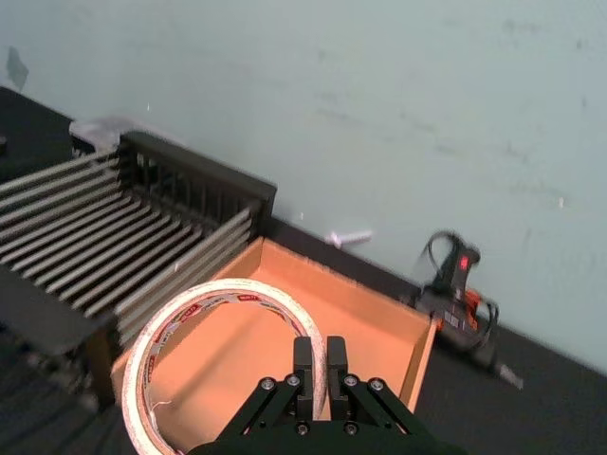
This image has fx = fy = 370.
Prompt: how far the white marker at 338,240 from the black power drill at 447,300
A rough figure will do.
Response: 164 millimetres

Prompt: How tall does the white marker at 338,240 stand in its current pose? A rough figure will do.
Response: 30 millimetres

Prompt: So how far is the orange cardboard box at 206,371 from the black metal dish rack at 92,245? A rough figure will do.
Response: 200 millimetres

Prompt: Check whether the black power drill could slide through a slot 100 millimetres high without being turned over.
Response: Yes

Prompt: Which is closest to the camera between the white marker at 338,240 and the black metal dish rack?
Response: The black metal dish rack

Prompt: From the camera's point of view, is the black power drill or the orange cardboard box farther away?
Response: The black power drill

